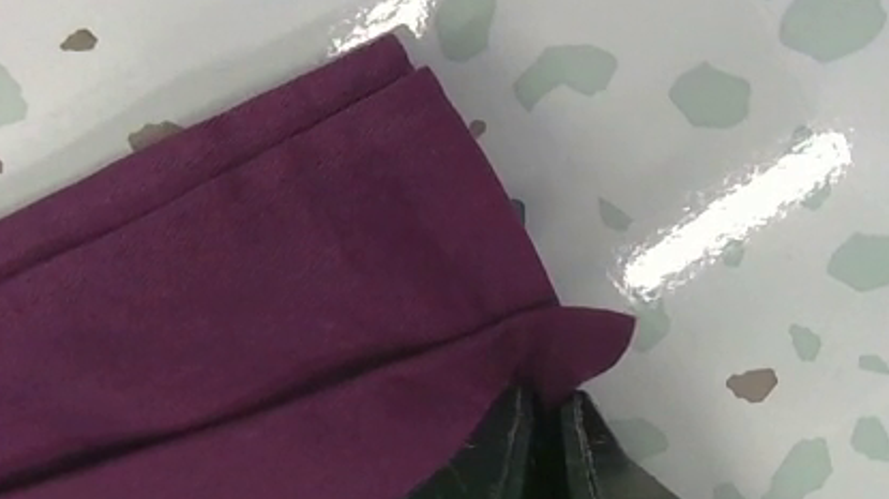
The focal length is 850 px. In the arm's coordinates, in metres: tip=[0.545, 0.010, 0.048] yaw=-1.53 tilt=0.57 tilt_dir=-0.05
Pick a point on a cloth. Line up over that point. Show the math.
Cloth: at (240, 337)
Going straight down, the gripper lands at: (542, 371)
Gap right in the picture ≈ -0.058 m
Gap up in the picture ≈ 0.007 m
Picture right, in the arm's axes = (cos(yaw), sin(yaw)) = (cos(-1.53), sin(-1.53)) = (0.041, -0.999)
Picture up, in the arm's axes = (-sin(yaw), cos(yaw)) = (0.999, 0.041)
Move = gap right * picture right + gap up * picture up = -0.058 * (0.041, -0.999) + 0.007 * (0.999, 0.041) = (0.005, 0.058) m
Target = tip + move = (0.545, 0.010) + (0.005, 0.058) = (0.550, 0.068) m
Length of the move = sqrt(0.005^2 + 0.058^2) = 0.058 m
Already lined up (within 0.02 m)? 0.058 >= 0.02, so no
